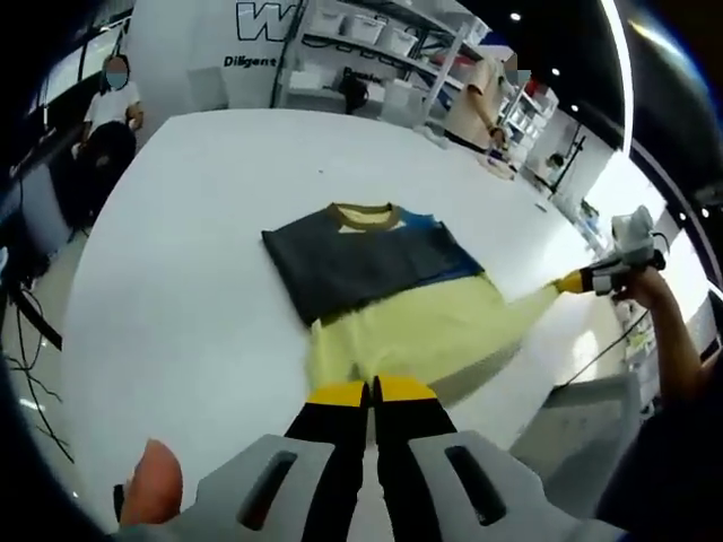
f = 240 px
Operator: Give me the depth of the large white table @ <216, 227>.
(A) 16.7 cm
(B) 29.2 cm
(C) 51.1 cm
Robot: (B) 29.2 cm
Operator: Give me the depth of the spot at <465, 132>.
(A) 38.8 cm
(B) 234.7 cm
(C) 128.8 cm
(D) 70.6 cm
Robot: (C) 128.8 cm
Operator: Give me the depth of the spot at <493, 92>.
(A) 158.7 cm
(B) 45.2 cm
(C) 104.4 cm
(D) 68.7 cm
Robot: (C) 104.4 cm
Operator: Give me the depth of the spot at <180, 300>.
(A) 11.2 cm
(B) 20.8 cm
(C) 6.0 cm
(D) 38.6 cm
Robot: (B) 20.8 cm
